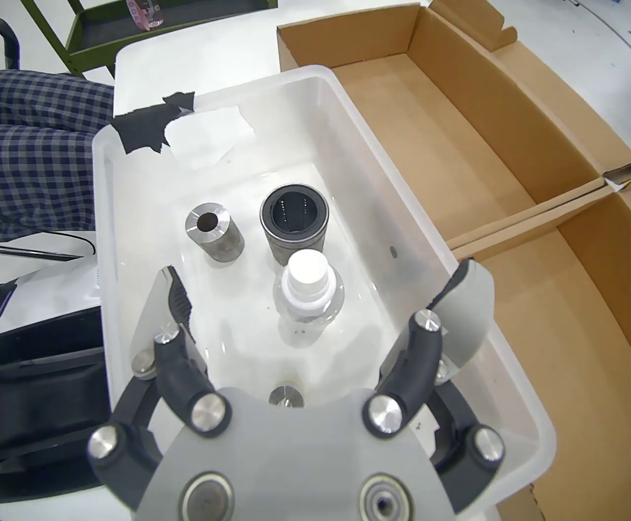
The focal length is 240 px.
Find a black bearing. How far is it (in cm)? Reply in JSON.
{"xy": [294, 222], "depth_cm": 20.1}
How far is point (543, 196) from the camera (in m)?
0.239
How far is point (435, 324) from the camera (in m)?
0.081
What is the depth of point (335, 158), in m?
0.218
